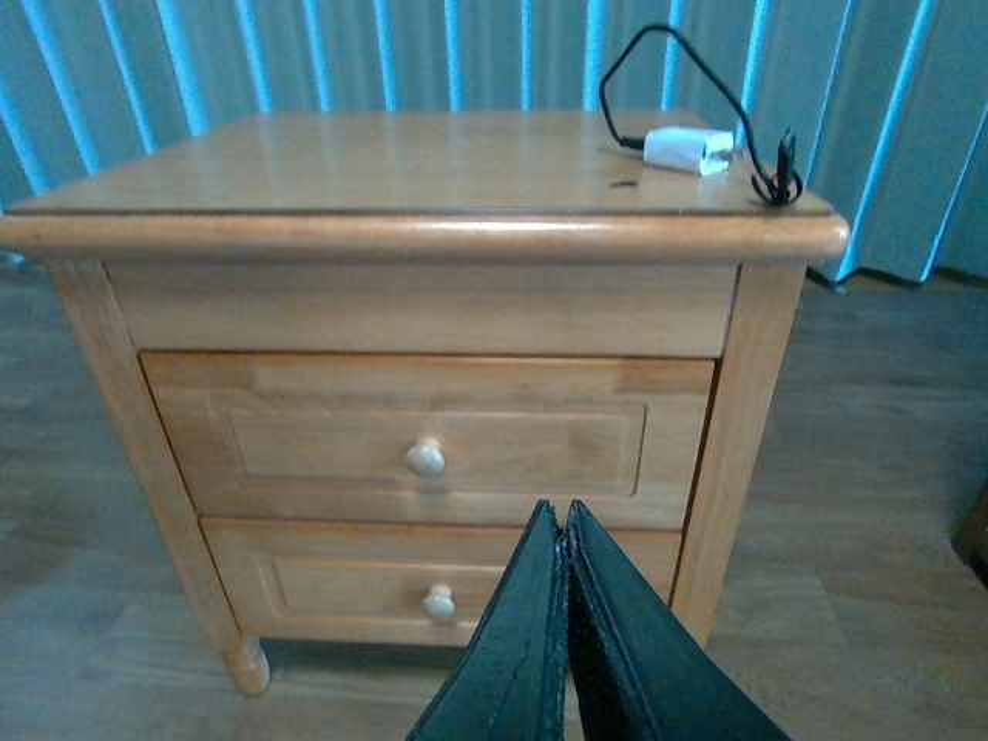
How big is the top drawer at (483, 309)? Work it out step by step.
Actual size ~ 36.6 cm
Edges: (120, 305), (727, 312)
Size in the image = sqrt((727 - 120)**2 + (312 - 305)**2) = 607 px
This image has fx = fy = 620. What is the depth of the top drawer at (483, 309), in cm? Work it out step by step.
Distance from the camera = focal length * actual size / size in the image = 620 * 36.6 / 607 = 37.4 cm
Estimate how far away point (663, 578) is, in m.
0.48
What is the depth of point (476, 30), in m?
1.24
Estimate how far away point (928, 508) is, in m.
0.82
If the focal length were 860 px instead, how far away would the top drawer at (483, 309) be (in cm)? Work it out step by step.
Distance from the camera = focal length * actual size / size in the image = 860 * 36.6 / 607 = 51.9 cm
